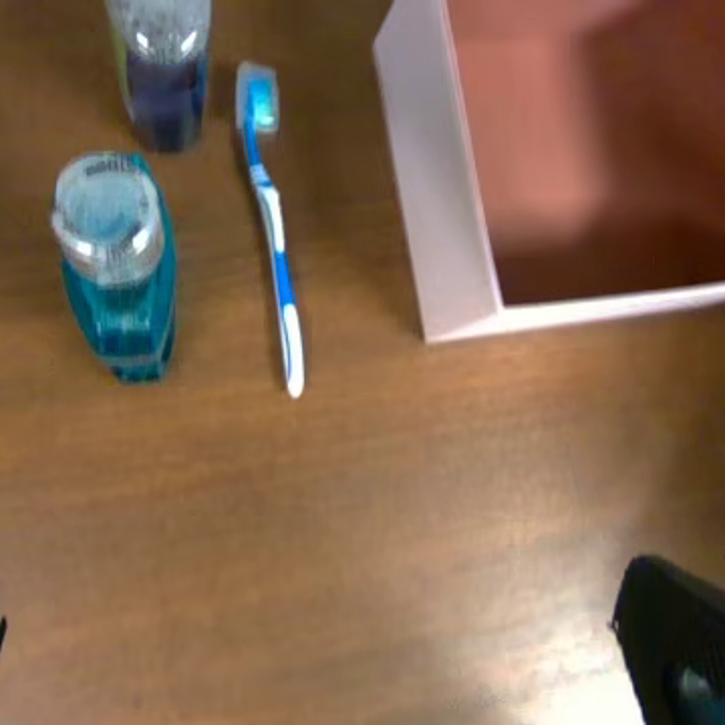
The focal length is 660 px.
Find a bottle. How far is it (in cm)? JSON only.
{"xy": [172, 71], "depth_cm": 28.8}
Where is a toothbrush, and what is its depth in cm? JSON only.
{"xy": [256, 79], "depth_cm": 37.0}
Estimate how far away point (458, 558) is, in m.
0.377
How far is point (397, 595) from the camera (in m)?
0.367
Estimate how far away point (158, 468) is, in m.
0.351
